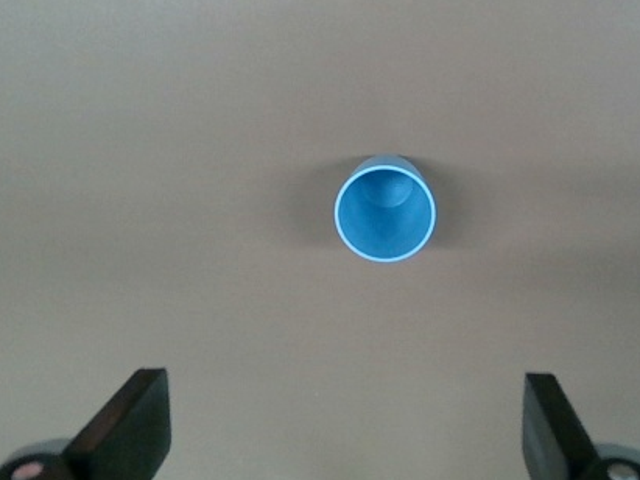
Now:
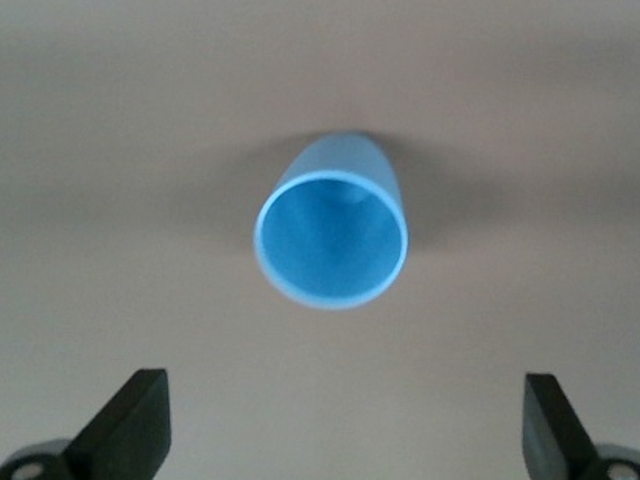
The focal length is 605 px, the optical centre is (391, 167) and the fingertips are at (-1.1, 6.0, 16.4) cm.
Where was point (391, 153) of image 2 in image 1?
[421, 171]
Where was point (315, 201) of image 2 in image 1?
[367, 206]
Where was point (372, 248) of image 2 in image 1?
[409, 229]
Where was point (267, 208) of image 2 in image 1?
[343, 190]
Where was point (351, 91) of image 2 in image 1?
[394, 126]
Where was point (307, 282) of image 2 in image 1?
[363, 247]
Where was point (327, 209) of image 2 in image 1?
[375, 213]
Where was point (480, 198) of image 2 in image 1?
[483, 207]
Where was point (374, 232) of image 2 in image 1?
[409, 222]
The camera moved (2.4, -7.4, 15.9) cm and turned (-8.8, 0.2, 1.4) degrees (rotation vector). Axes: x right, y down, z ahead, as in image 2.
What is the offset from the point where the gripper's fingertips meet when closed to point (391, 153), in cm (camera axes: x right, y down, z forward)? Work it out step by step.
Match in image 1: (421, 171)
Lens distortion: small
With the camera's turn undone = (421, 171) rotated by (8.8, -0.2, -1.4) degrees = (418, 77)
Shift in y = 77 − 153 = -76 px
Pixels from centre = 77 − 167 = -90 px
Depth = (focal length × move down − pixels from centre × move ahead) ÷ shift = (605 × (-7.4) − (-90) × 15.9) ÷ (-76) = (-4477 − (-1431)) ÷ (-76) = -3046 ÷ (-76) = 40.1 cm
Right of the camera = (x − centre x) × depth ÷ focal length = (391 − 391) × 40.1 ÷ 605 = 0.0 cm
Down from the camera = (y − centre y) × depth ÷ focal length = (153 − 167) × 40.1 ÷ 605 = -0.9 cm
Offset = (right, down, depth) − fingertips = (0.0, -0.9, 40.1) − (-1.1, 6.0, 16.4) = (1.1, -6.9, 23.7) cm
Between the fingers? no
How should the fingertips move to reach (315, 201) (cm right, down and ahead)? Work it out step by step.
Match in image 1: (367, 206)
Lens distortion: small
With the camera's turn undone = (367, 206) rotated by (8.8, -0.2, -1.4) degrees = (365, 113)
Shift in y = 113 − 201 = -88 px
Pixels from centre = 113 − 167 = -54 px
Depth = (focal length × move down − pixels from centre × move ahead) ÷ shift = (605 × (-7.4) − (-54) × 15.9) ÷ (-88) = (-4477 − (-858.6)) ÷ (-88) = -3618.4 ÷ (-88) = 41.1 cm
Right of the camera = (x − centre x) × depth ÷ focal length = (315 − 391) × 41.1 ÷ 605 = -5.2 cm
Down from the camera = (y − centre y) × depth ÷ focal length = (201 − 167) × 41.1 ÷ 605 = 2.3 cm
Offset = (right, down, depth) − fingertips = (-5.2, 2.3, 41.1) − (-1.1, 6.0, 16.4) = (-4.1, -3.7, 24.7) cm
Between the fingers? no
